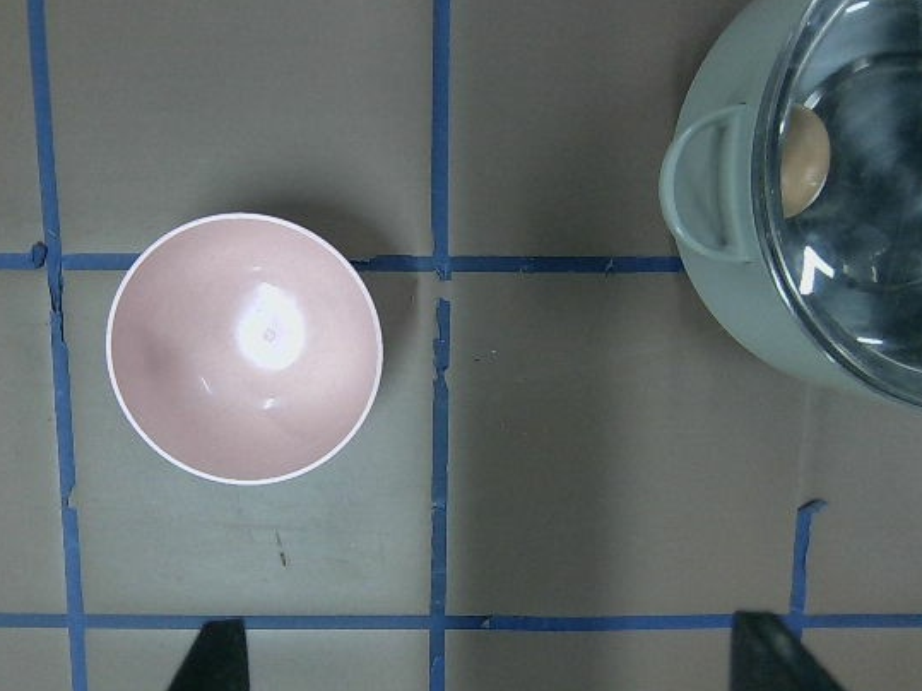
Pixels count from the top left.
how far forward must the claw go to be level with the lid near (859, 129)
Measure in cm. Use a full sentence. The approach-axis offset between the TCP and the lid near (859, 129) is 30.1 cm.
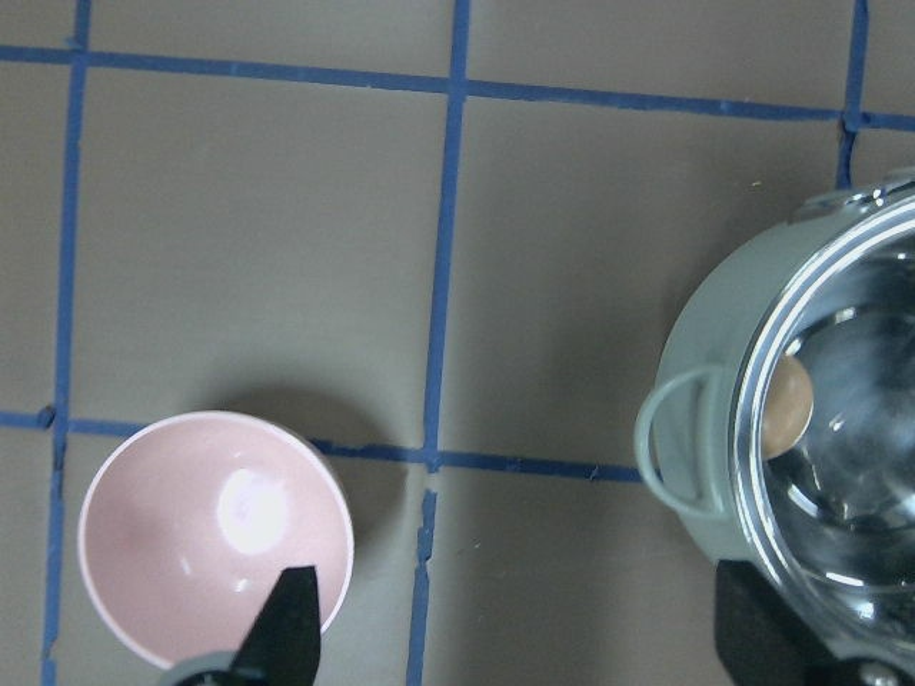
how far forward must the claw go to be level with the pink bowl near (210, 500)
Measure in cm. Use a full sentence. The approach-axis offset between the TCP and the pink bowl near (210, 500) is 26.0 cm.
